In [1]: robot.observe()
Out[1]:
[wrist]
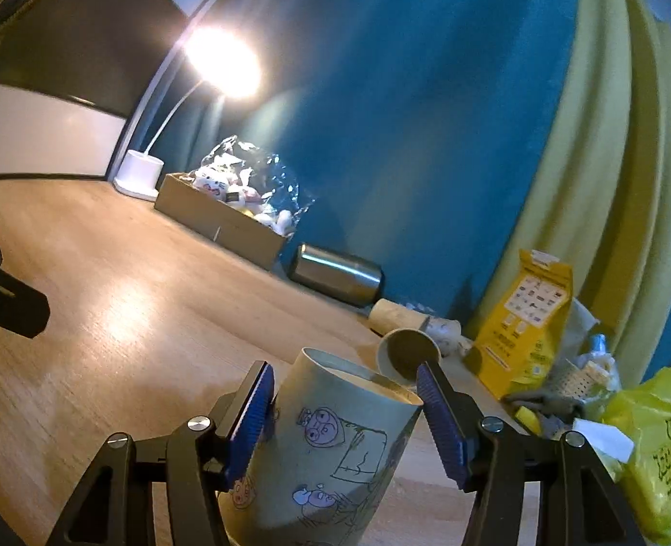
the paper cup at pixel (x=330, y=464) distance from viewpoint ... 8.0 cm.
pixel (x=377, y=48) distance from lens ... 49.3 cm.
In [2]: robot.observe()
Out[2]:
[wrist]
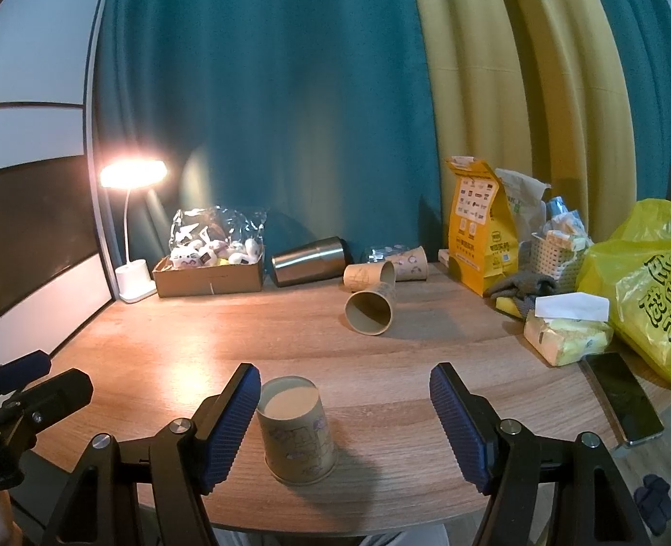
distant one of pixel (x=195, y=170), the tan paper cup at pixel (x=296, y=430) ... Pixel (x=195, y=170).
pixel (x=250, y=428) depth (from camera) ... 27.9 cm.
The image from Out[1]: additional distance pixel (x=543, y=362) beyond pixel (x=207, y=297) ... 11.5 cm.
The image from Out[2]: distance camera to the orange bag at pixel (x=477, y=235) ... 50.5 cm.
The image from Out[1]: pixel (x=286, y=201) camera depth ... 56.2 cm.
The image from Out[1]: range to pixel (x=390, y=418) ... 8.4 cm.
